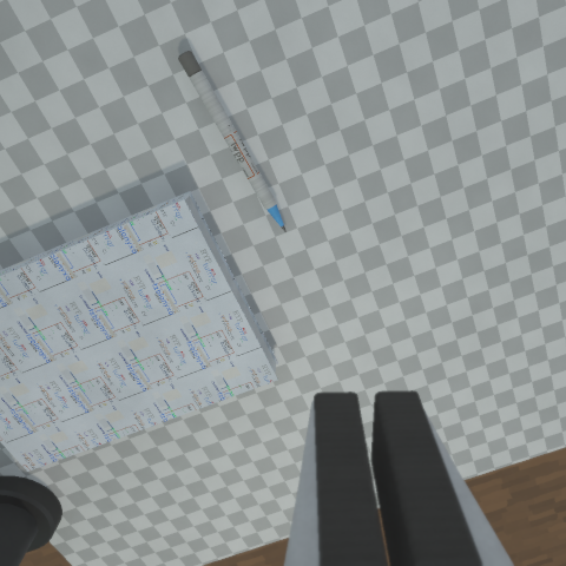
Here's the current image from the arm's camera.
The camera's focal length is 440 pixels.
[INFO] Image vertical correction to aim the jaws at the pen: up
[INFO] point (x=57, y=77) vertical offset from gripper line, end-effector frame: up by 0.064 metres
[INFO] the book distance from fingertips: 0.329 metres
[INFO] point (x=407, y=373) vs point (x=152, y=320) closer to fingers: point (x=152, y=320)
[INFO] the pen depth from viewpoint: 0.314 metres
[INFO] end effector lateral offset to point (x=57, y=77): left by 0.179 metres
